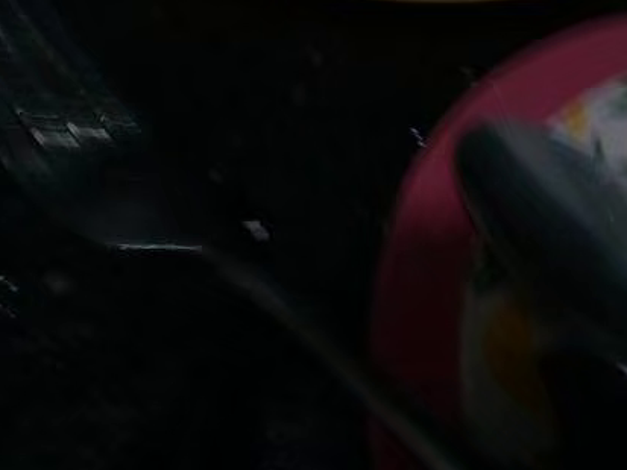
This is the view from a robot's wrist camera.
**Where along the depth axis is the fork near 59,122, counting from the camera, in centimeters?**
13.7 centimeters

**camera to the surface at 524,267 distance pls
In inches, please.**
4.7 inches

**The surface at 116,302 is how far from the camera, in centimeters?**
12.1 centimeters

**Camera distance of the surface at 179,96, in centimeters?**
15.0 centimeters

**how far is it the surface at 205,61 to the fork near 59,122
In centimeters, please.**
4.1 centimeters

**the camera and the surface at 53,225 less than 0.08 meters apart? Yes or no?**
no

